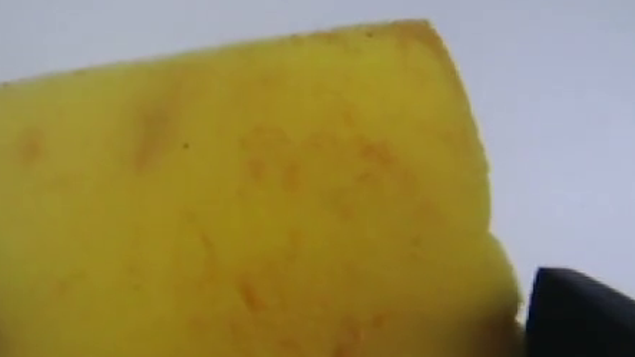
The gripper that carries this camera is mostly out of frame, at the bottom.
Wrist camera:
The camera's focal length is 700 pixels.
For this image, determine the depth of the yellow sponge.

About 12.0 centimetres from the camera.

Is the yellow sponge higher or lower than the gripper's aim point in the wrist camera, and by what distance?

Looks like 1.0 centimetres up.

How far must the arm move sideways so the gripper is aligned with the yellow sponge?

0.3 centimetres left, roughly.

